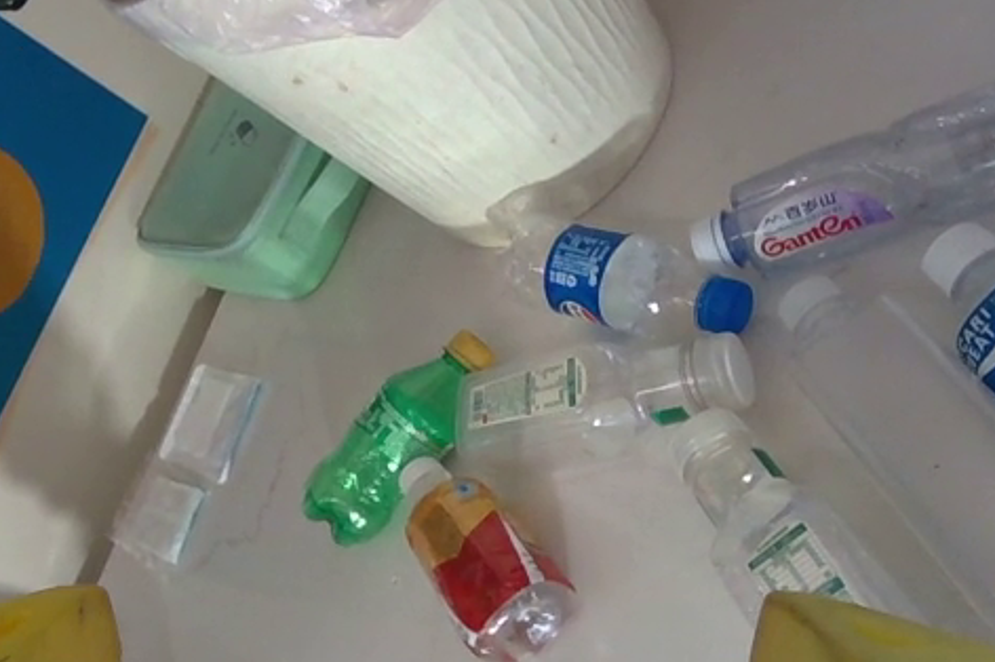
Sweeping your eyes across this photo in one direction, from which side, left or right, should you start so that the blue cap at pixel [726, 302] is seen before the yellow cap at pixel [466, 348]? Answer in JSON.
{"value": "right"}
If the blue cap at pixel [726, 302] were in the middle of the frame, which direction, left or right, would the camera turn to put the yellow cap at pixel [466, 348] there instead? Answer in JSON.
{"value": "left"}
